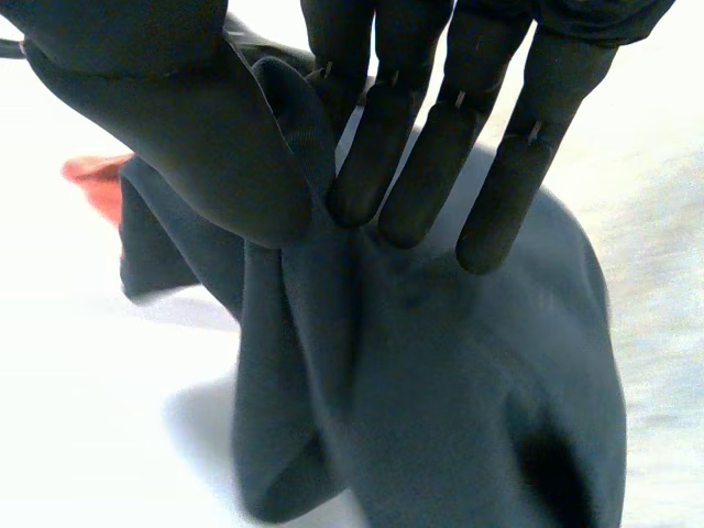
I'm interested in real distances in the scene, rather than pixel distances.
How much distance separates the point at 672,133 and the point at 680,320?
23.5 centimetres

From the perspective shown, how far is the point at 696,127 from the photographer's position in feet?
1.714

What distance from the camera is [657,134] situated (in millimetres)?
553

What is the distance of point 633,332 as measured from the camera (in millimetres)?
526

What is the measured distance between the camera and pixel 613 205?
57.1 cm

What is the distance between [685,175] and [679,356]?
0.217m

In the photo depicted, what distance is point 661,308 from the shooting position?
0.509 m

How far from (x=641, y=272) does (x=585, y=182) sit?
0.487ft

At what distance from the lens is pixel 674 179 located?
20.69 inches

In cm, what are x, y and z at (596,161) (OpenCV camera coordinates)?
(34.8, -13.9, 60.2)

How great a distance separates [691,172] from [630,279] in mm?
144

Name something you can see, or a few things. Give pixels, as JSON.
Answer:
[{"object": "dark cloth", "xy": [161, 242]}]

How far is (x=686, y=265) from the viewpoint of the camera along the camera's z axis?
1.634 feet

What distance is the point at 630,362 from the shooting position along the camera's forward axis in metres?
0.523

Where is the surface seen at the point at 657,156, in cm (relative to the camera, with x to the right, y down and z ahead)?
(39.3, -13.2, 54.6)
